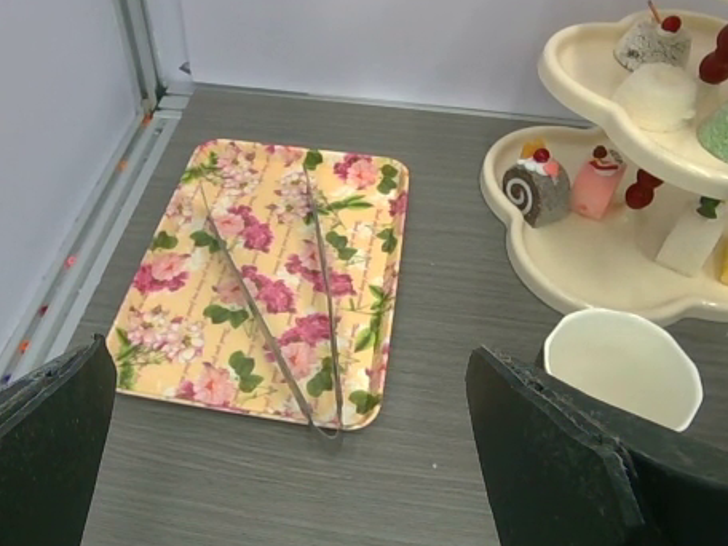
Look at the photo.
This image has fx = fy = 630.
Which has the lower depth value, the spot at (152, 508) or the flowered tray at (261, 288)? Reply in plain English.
Closer: the spot at (152, 508)
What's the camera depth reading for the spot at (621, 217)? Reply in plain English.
I'd say 23.6 inches.
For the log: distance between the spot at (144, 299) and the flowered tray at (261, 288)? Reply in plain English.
Close to 3.8 inches.
